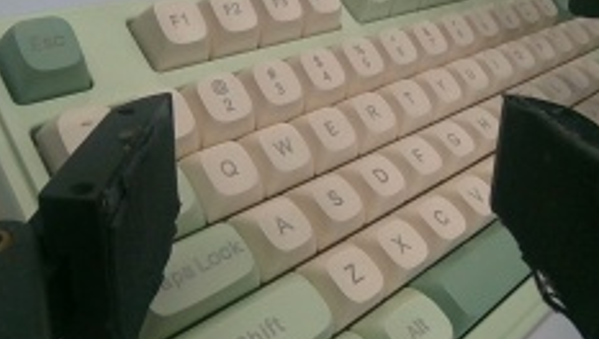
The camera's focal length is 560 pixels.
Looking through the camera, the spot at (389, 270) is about 14.7 cm away.
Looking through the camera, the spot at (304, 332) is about 12.6 cm away.
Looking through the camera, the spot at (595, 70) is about 25.3 cm away.
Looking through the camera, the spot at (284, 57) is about 17.6 cm away.
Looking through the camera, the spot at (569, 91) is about 23.4 cm away.
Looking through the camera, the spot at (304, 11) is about 18.4 cm away.
